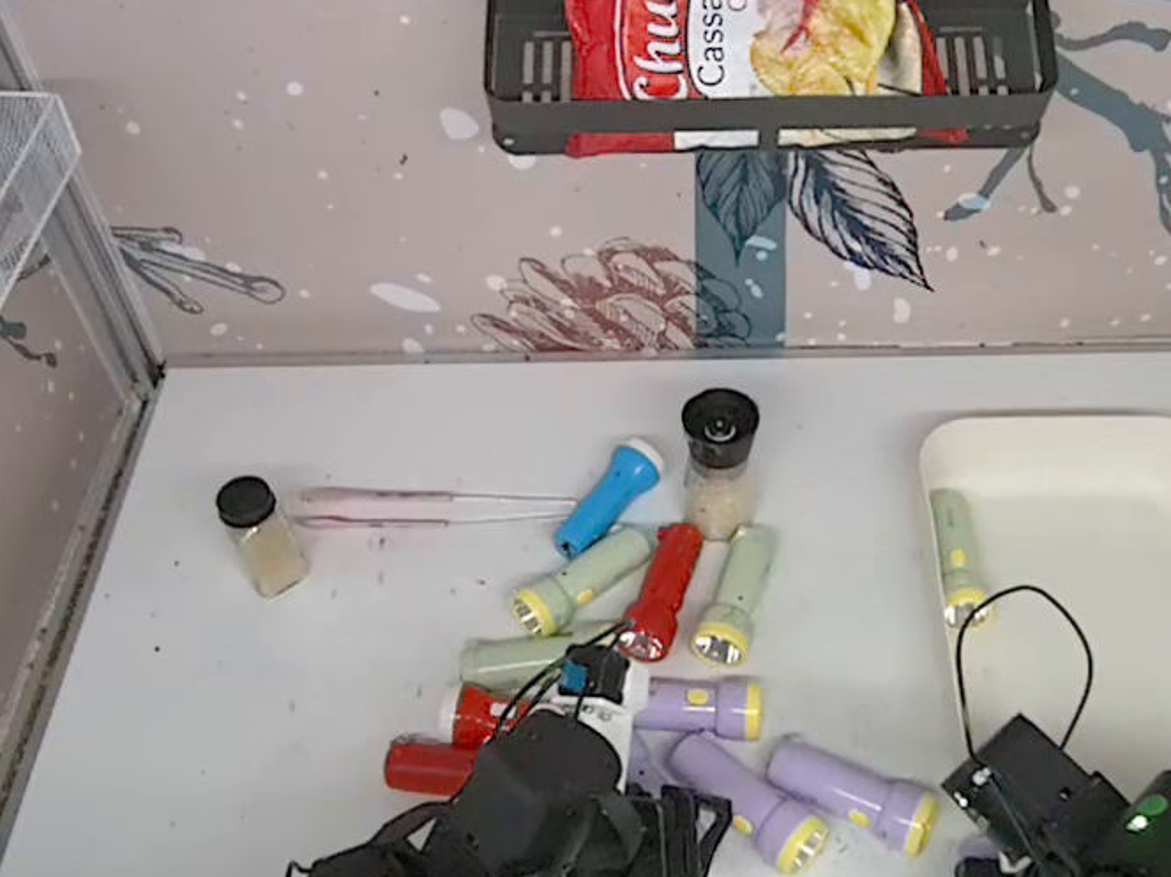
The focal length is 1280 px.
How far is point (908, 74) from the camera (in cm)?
88.7
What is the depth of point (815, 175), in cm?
114.3
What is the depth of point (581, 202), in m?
1.158
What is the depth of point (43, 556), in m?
1.143
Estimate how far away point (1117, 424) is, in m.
1.081
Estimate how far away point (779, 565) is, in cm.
106.7
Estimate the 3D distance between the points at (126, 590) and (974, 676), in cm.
70.1
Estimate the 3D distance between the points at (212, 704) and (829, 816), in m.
0.484
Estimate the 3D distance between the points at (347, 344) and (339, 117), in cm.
25.7
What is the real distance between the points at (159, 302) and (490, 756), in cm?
80.0
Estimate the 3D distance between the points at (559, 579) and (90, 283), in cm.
53.4
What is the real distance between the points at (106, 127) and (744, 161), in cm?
54.0
